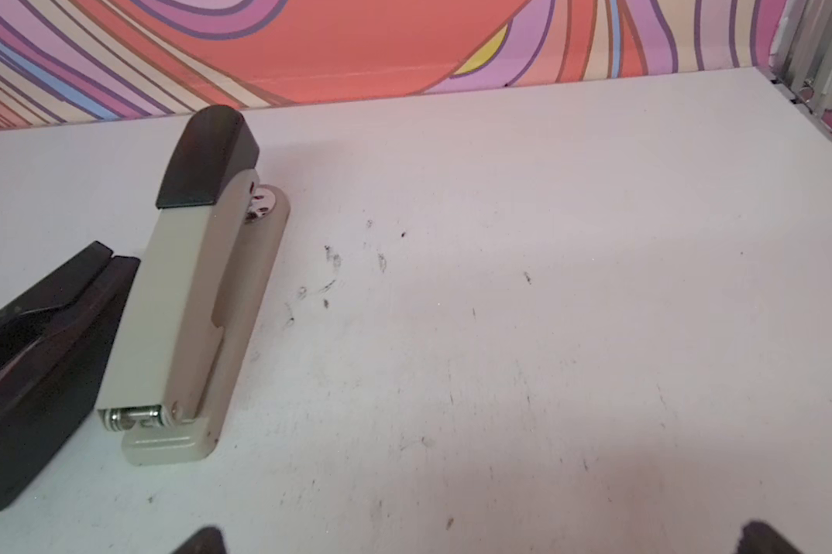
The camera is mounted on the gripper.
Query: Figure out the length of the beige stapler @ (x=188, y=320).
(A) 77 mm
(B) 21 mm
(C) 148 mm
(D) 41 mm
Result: C
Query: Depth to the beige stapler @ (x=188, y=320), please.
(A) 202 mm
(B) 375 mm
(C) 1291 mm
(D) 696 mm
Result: A
